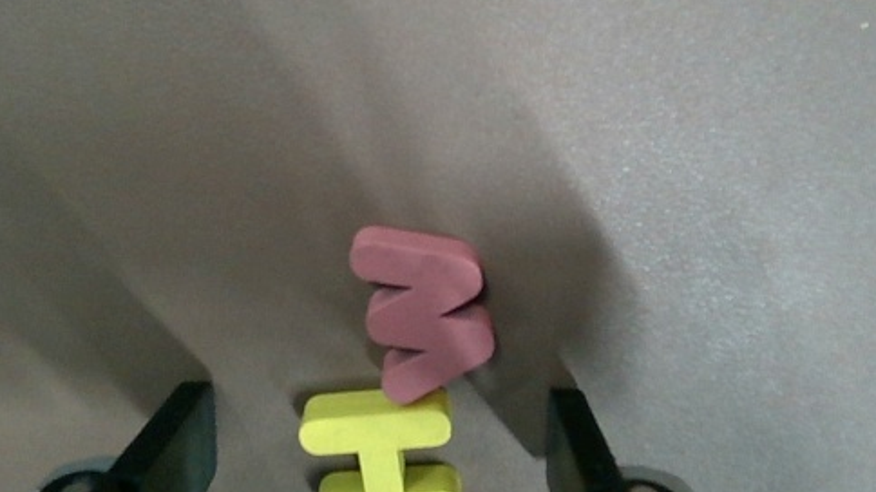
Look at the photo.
Side to side, the width of the pink W-shaped letter @ (x=424, y=313) is about 0.023 m.
